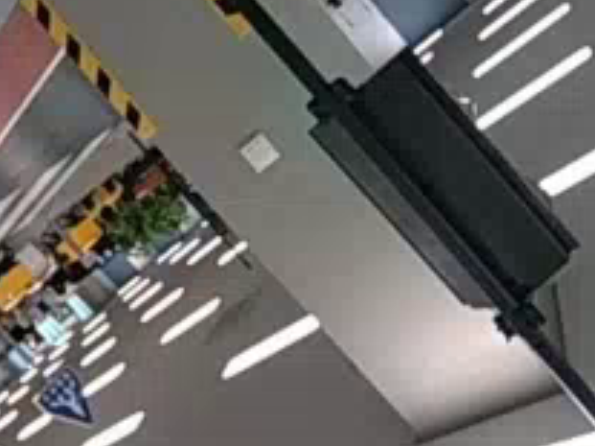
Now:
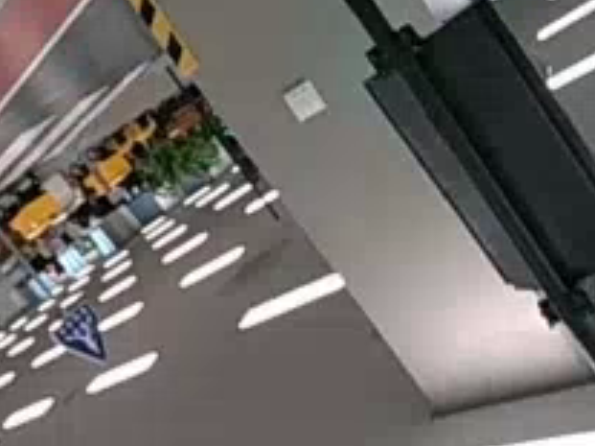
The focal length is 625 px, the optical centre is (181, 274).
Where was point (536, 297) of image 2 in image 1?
[491, 314]
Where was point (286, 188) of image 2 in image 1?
[251, 237]
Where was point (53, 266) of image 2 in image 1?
[31, 335]
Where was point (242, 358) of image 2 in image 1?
[229, 406]
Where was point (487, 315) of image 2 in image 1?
[455, 340]
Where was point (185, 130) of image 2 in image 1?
[152, 191]
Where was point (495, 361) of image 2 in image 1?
[469, 382]
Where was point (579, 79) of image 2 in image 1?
[515, 110]
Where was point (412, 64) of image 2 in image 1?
[348, 112]
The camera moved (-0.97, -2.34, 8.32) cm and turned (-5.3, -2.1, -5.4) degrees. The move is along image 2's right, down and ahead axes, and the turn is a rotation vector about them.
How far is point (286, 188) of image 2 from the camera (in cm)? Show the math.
In image 1: (251, 237)
Lens distortion: small
With the camera's turn undone = (251, 237) rotated by (5.3, 2.1, 5.4) degrees = (281, 186)
Parallax in x = 281 - 286 = -5 px, too small to triangulate
Depth ≈ 262.5 cm
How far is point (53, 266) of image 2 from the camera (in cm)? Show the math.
In image 1: (31, 335)
Lens distortion: small
With the camera's turn undone = (31, 335) rotated by (5.3, 2.1, 5.4) degrees = (53, 264)
Parallax in y = 264 - 266 = -2 px, too small to triangulate
Depth ≈ 1044.7 cm
